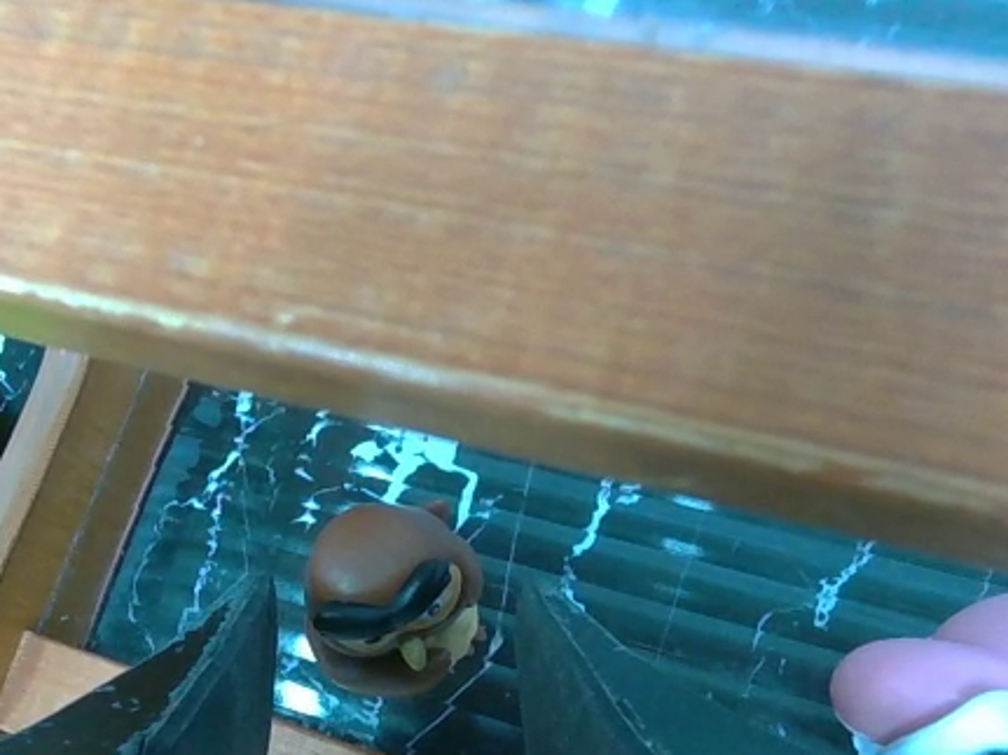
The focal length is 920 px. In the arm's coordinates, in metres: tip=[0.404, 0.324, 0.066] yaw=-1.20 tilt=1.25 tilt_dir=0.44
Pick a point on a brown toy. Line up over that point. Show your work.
Brown toy: pixel (391, 576)
Where the gripper would land: (393, 601)
Error right in the picture ≈ 0.003 m
Error up in the picture ≈ 0.000 m
Picture right, in the arm's axes = (cos(yaw), sin(yaw)) = (cos(-1.20), sin(-1.20)) = (0.362, -0.932)
Picture up, in the arm's axes = (-sin(yaw), cos(yaw)) = (0.932, 0.362)
Move = error right * picture right + error up * picture up = 0.003 * (0.362, -0.932) + 0.000 * (0.932, 0.362) = (0.001, -0.003) m
Target = tip + move = (0.404, 0.324) + (0.001, -0.003) = (0.405, 0.321) m
Distance to move = sqrt(0.001^2 + (-0.003)^2) = 0.003 m
Lined up to begin with (within 0.02 m)? 0.003 < 0.02, so yes
